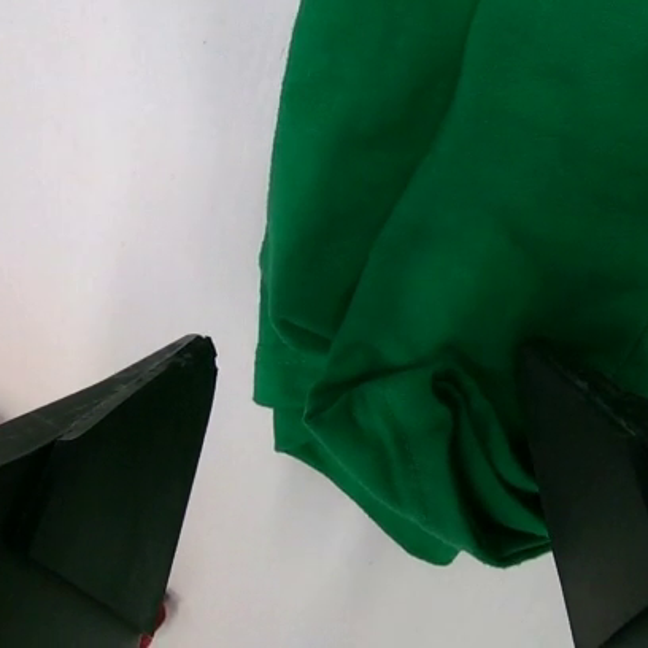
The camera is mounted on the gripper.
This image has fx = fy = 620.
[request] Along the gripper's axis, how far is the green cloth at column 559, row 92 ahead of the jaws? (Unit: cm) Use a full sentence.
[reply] For the fingertips to be even with the green cloth at column 559, row 92, the arm must advance 2.4 centimeters.
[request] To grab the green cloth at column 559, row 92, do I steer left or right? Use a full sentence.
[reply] For alignment with the green cloth at column 559, row 92, the direction of travel is right.
